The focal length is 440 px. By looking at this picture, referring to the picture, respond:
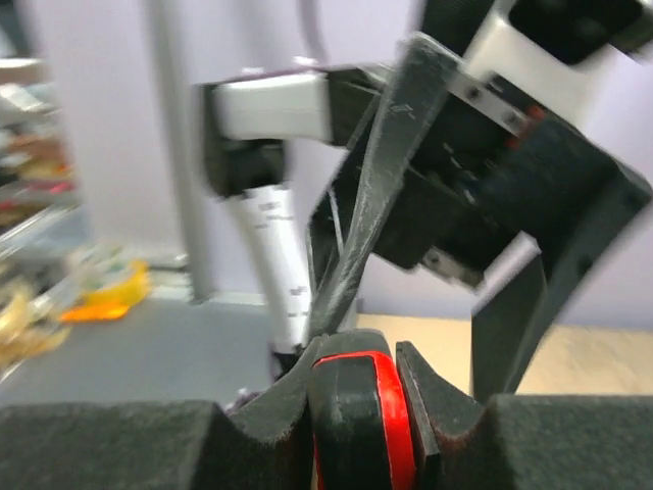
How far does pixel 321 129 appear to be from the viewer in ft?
1.170

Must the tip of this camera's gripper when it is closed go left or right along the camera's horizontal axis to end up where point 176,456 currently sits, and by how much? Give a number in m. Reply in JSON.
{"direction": "left", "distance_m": 0.025}

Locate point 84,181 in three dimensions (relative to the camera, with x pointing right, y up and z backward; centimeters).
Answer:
(-44.6, 11.8, -86.9)

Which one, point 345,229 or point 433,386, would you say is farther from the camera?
point 345,229

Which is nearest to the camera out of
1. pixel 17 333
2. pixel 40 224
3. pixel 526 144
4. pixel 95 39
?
pixel 526 144

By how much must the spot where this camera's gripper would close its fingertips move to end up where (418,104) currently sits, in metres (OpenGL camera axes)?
(0.023, 0.083, -0.024)

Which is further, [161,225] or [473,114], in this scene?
[161,225]

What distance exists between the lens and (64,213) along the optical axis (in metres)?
1.156

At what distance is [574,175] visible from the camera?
188mm

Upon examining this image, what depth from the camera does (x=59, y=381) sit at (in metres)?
0.690

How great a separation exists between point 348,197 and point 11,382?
0.704 metres

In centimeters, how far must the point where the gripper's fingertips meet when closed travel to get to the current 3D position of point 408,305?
72.2

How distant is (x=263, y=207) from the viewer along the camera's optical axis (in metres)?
0.514

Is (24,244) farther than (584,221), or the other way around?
(24,244)

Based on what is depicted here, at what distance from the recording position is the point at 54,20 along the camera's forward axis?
0.747 metres

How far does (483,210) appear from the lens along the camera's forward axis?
20.5 cm

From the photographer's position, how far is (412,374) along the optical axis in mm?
98

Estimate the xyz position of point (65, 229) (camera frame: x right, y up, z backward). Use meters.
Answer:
(-0.600, 0.036, -1.088)

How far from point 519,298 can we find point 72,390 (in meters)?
0.685

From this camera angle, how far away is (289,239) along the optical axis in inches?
20.86

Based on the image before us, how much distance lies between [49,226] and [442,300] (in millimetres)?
920

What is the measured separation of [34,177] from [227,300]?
758 millimetres

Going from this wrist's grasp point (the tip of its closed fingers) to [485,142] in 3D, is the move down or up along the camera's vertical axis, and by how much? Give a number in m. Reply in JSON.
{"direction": "up", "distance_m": 0.076}

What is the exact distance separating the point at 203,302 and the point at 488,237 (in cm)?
72.3

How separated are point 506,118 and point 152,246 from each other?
2.768 ft

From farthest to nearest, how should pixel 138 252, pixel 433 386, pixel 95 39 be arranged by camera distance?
pixel 138 252
pixel 95 39
pixel 433 386

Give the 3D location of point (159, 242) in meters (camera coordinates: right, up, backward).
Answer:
(-0.325, 0.004, -0.908)
